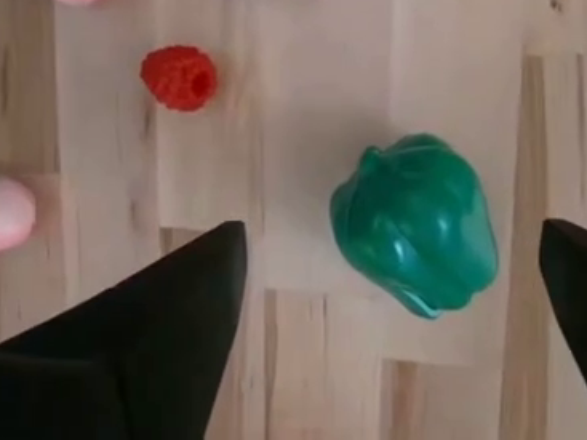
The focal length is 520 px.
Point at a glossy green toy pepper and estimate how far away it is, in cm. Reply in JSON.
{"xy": [413, 231], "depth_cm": 14.2}
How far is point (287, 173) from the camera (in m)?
0.19
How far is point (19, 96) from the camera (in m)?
0.21
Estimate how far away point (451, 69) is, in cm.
17.9
